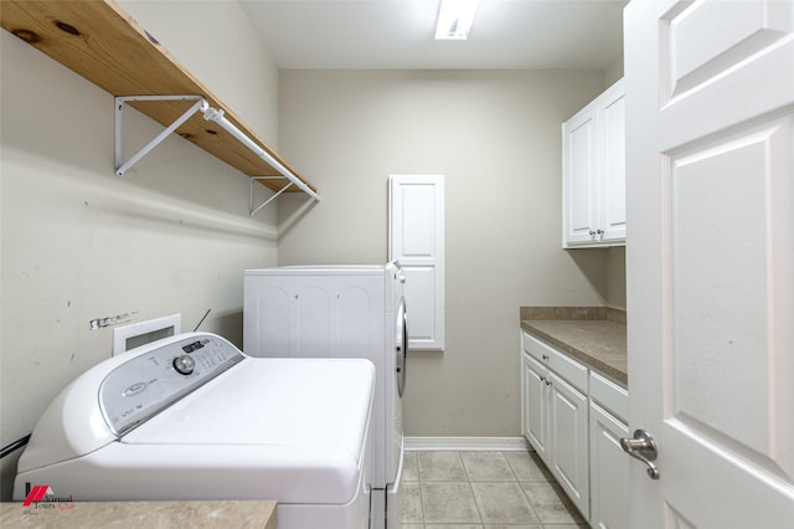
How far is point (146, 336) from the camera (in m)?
1.164
